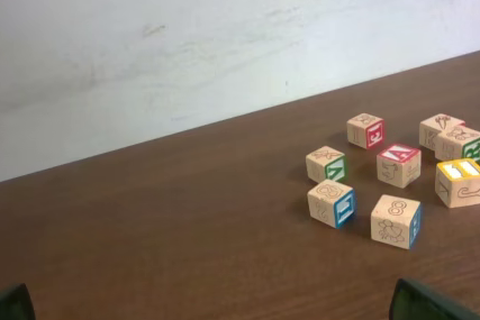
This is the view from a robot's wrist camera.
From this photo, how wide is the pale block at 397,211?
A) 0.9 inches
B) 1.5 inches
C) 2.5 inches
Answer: B) 1.5 inches
